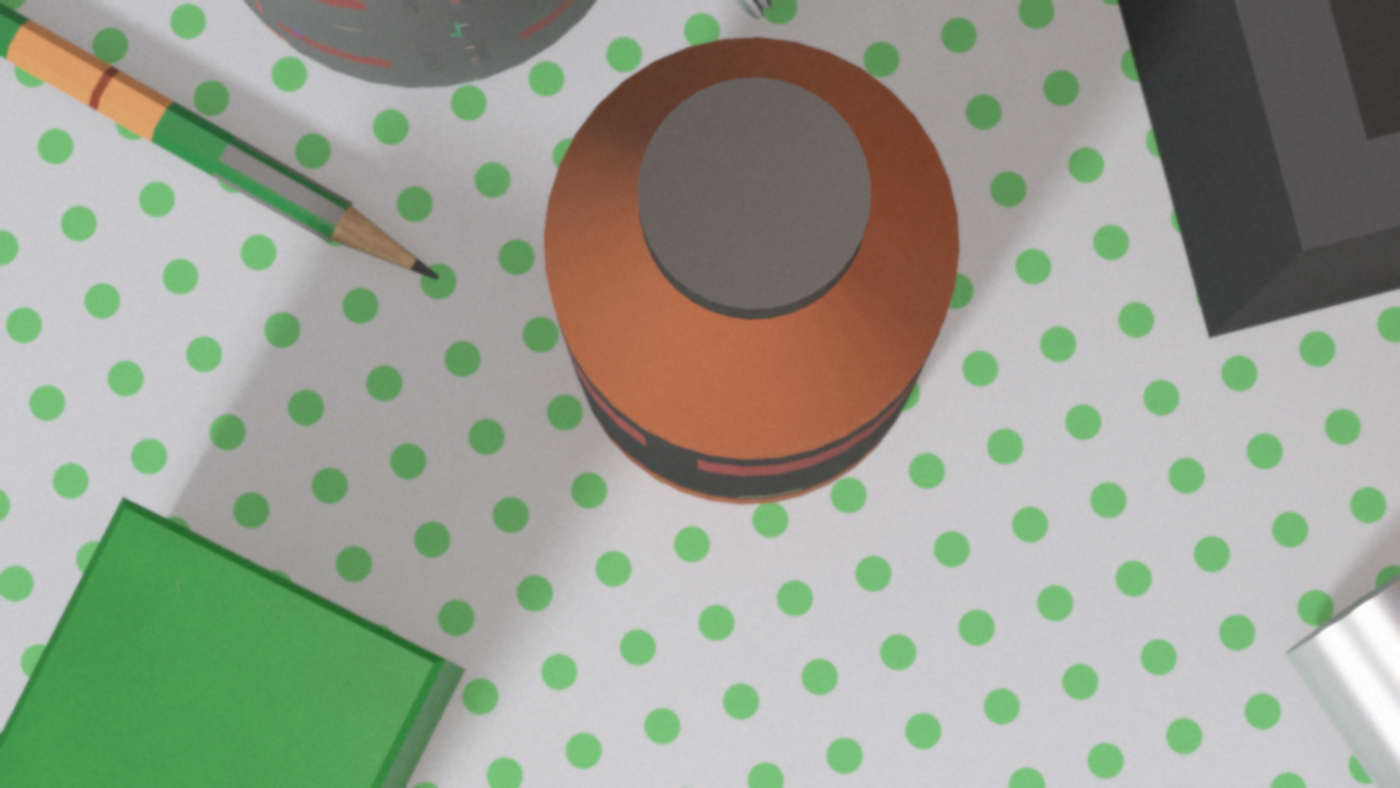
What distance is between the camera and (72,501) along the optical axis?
2.410 ft

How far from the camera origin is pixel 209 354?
737 mm

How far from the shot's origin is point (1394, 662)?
2.313ft

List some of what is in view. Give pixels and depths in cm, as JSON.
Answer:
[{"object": "bottle", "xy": [750, 265], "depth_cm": 56.7}]

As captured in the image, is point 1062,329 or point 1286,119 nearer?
point 1286,119

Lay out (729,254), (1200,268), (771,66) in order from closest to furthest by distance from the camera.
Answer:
(729,254) → (771,66) → (1200,268)

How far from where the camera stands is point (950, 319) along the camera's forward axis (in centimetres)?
73.7

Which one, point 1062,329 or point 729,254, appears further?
point 1062,329

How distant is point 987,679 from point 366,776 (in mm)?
114

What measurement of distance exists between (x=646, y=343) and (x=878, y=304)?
0.105 ft

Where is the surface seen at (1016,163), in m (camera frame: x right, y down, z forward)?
(0.053, -0.038, 0.739)

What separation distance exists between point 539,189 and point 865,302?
5.99 inches

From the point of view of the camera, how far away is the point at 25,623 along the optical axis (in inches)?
28.86

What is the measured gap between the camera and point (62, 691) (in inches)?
26.62

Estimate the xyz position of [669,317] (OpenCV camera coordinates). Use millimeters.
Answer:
(-4, -10, 594)

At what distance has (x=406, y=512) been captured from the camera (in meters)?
0.73

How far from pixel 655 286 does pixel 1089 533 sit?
6.42 inches

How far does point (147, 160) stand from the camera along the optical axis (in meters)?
0.74
